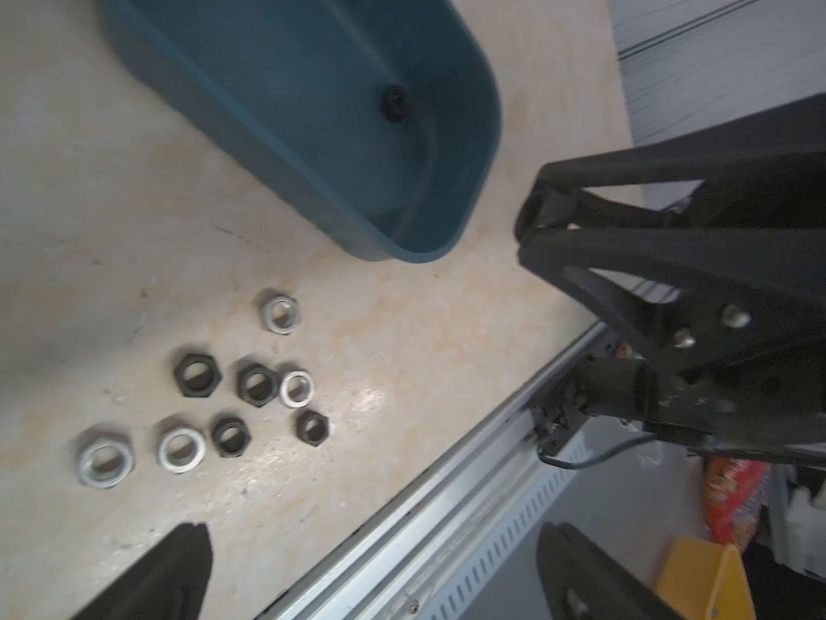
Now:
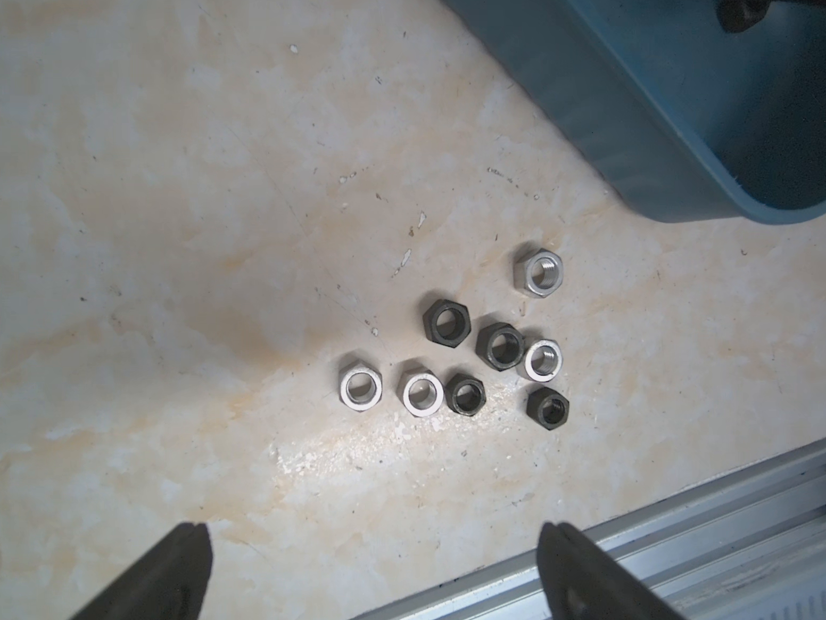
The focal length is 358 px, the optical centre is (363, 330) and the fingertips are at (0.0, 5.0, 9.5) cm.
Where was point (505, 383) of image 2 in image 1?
[272, 415]
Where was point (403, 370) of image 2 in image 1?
[161, 430]
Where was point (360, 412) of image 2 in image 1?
[110, 488]
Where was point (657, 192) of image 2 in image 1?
[354, 242]
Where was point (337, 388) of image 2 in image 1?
[75, 471]
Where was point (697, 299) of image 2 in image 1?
[413, 314]
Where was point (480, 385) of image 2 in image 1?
[243, 425]
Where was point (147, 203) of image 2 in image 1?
out of view
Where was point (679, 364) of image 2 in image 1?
[410, 365]
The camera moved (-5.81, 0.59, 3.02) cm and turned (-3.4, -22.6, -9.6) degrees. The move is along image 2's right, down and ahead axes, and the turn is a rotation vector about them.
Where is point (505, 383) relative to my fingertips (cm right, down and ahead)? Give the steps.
In image 1: (272, 415)
Lens distortion: small
Corrected for the turn = (272, 415) rotated by (3.4, 22.6, 9.6) degrees = (404, 387)
Shift in x = 404 - 505 = -101 px
Pixels from centre = 404 - 363 = 41 px
Depth = (focal length * move right - pixels from centre * move ahead) / shift = (358 * (-5.81) - 41 * 3.02) / (-101) = (-2079.98 - 123.82) / (-101) = -2203.8 / (-101) = 21.8 cm
Right of the camera ≈ 8.7 cm
Down from the camera ≈ 3.0 cm
Offset = (right, down, depth) - fingertips = (8.7, 3.0, 21.8) - (0.0, 5.0, 9.5) = (8.7, -2.0, 12.3) cm
Between the fingers? no
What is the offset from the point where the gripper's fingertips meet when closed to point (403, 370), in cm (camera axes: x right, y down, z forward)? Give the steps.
In image 1: (161, 430)
Lens distortion: small
Corrected for the turn = (161, 430) rotated by (3.4, 22.6, 9.6) degrees = (311, 377)
Shift in x = 311 - 403 = -92 px
Pixels from centre = 311 - 363 = -52 px
Depth = (focal length * move right - pixels from centre * move ahead) / shift = (358 * (-5.81) - (-52) * 3.02) / (-92) = (-2079.98 - (-157.04)) / (-92) = -1922.94 / (-92) = 20.9 cm
Right of the camera = (x - centre x) * depth / focal length = (403 - 363) * 20.9 / 358 = 2.3 cm
Down from the camera = (y - centre y) * depth / focal length = (370 - 330) * 20.9 / 358 = 2.3 cm
Offset = (right, down, depth) - fingertips = (2.3, 2.3, 20.9) - (0.0, 5.0, 9.5) = (2.3, -2.7, 11.4) cm
Between the fingers? no
